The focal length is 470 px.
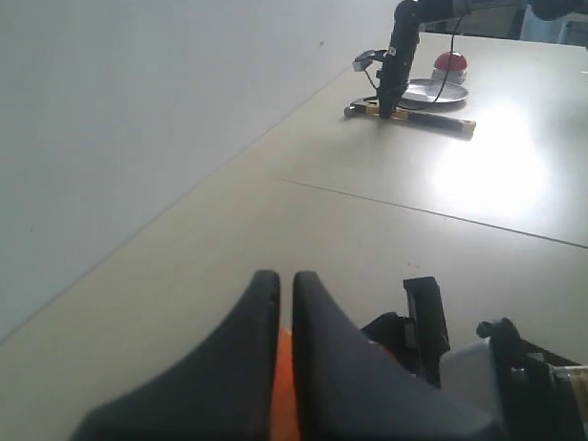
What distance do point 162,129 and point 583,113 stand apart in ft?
2.970

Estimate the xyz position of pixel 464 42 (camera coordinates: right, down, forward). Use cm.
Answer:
(56.4, -59.0, 154.4)

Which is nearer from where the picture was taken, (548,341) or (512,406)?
(512,406)

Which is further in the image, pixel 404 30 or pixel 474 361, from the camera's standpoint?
pixel 404 30

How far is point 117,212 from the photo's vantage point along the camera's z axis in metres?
0.612

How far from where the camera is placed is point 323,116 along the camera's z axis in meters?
1.026

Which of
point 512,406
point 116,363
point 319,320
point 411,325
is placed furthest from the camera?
point 116,363

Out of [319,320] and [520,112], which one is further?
[520,112]

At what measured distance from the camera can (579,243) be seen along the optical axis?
0.645m

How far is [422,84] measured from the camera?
114.7cm

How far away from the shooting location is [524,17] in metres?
2.292

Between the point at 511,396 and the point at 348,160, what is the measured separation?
0.688m

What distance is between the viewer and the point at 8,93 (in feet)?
1.408

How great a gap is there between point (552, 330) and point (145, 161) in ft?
1.738

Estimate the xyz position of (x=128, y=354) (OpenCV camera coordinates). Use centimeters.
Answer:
(-17.2, 13.8, 50.0)

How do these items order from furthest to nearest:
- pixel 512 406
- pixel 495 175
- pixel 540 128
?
pixel 540 128
pixel 495 175
pixel 512 406

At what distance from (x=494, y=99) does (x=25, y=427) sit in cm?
108.1

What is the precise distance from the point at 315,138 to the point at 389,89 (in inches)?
7.36

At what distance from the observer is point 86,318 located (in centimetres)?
54.2

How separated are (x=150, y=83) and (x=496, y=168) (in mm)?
587

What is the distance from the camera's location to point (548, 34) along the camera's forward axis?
6.904 feet

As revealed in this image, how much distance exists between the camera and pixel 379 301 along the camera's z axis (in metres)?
0.558

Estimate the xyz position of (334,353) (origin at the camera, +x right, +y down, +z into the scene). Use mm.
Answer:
(7, 22, 79)
